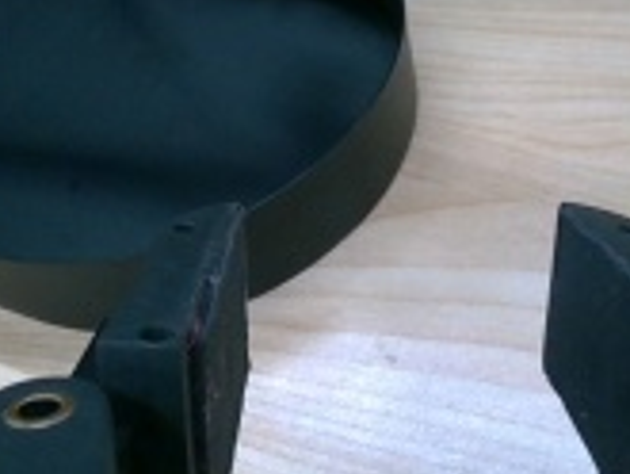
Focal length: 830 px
[INFO] the tray wall located at (326, 193) depth (from camera): 202mm
[INFO] point (257, 78) depth (from camera): 266mm
[INFO] sensor-to-point (437, 452) distance: 177mm
[INFO] larger camera distance point (101, 284) or point (127, 150): point (127, 150)
[INFO] depth reading for point (307, 395): 192mm
[INFO] farther from viewpoint point (17, 319) vs point (269, 437): point (17, 319)
